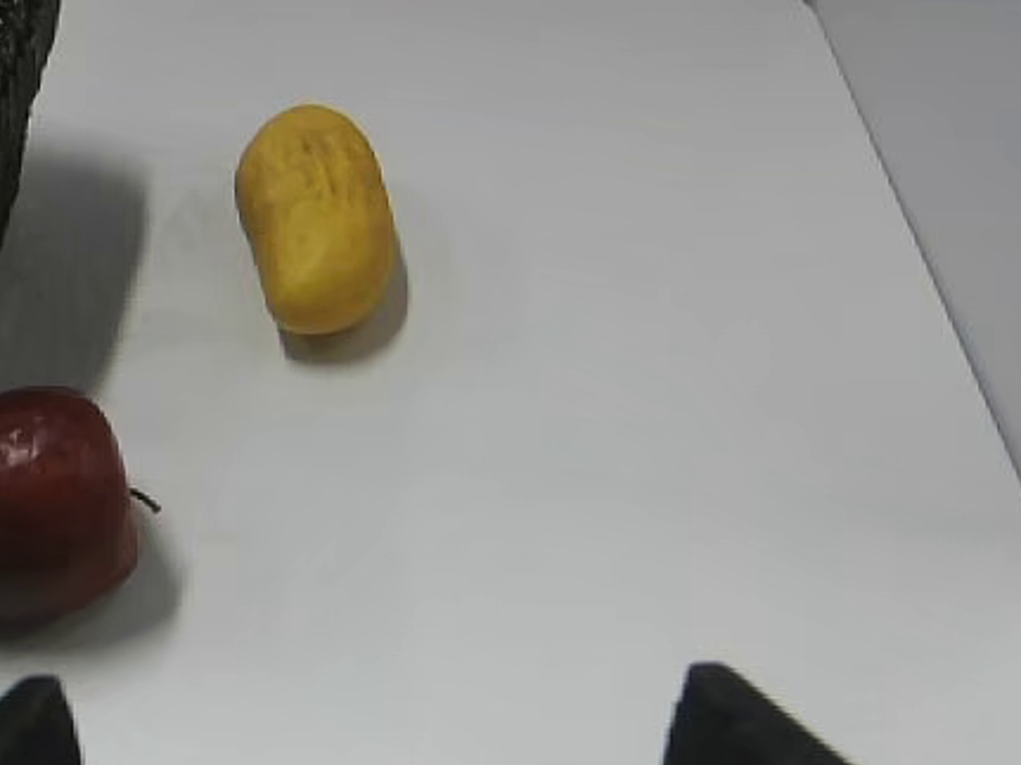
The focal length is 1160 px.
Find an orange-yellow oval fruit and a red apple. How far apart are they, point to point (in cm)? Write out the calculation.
Orange-yellow oval fruit: pixel (316, 216), depth ≈ 44.1 cm
Red apple: pixel (3, 510), depth ≈ 33.4 cm
Difference in the image plane ≈ 14.0 cm
Depth difference = 44.1 - 33.4 = 10.7 cm
Total distance = √(difference in the image plane² + depth difference²) = √(14.0² + 10.7²) = 17.6 cm
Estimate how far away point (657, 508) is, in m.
0.422
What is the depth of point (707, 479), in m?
0.431
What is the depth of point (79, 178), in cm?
51.7
